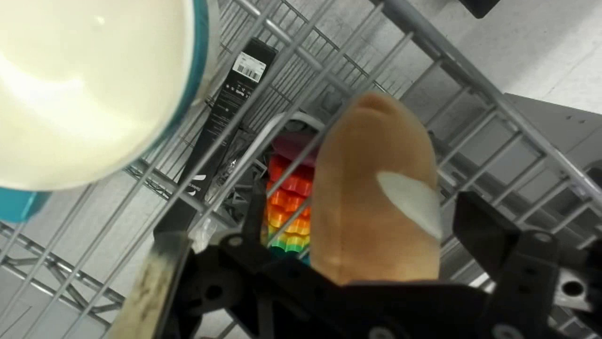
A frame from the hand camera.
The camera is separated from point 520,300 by 8.1 cm.
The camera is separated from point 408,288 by 9.6 cm.
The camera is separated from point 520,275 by 9.1 cm.
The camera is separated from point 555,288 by 8.8 cm.
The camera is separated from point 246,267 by 10.3 cm.
